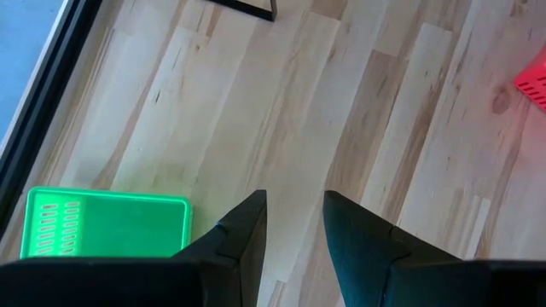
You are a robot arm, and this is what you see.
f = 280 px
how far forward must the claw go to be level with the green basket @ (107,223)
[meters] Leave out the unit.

0.17

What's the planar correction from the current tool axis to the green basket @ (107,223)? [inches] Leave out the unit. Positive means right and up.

(-8, -5)

